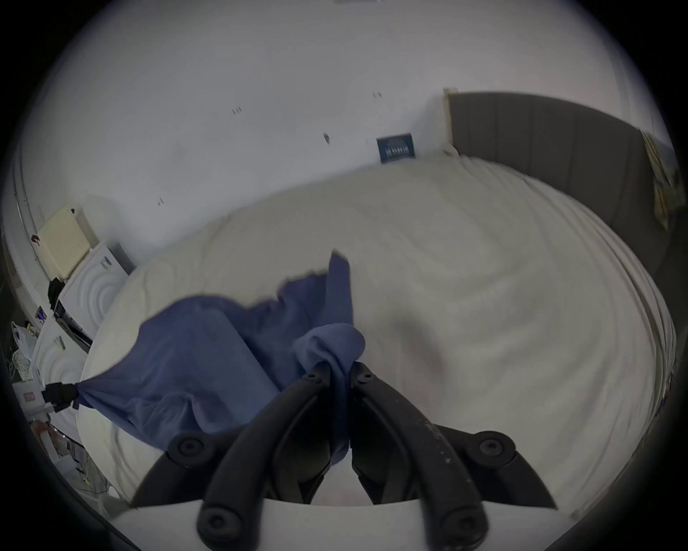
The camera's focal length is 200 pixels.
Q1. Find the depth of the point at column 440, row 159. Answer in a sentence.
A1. In camera coordinates, the point at column 440, row 159 has a depth of 27 inches.

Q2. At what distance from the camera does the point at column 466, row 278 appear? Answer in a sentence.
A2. In camera coordinates, the point at column 466, row 278 has a depth of 10 inches.

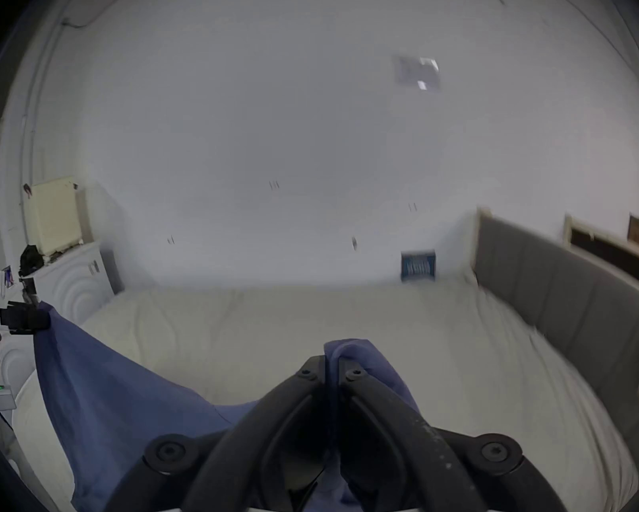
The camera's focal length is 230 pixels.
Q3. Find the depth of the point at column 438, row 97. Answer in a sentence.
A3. In camera coordinates, the point at column 438, row 97 has a depth of 30 inches.

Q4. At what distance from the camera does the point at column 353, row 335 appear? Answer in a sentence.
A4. In camera coordinates, the point at column 353, row 335 has a depth of 26 inches.

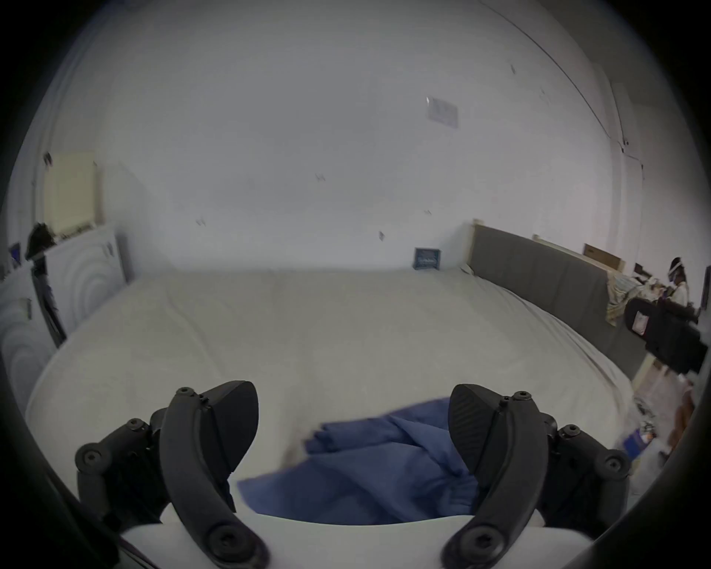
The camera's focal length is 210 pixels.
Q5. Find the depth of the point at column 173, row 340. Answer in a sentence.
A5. In camera coordinates, the point at column 173, row 340 has a depth of 17 inches.

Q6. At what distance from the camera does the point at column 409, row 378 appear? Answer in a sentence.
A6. In camera coordinates, the point at column 409, row 378 has a depth of 17 inches.

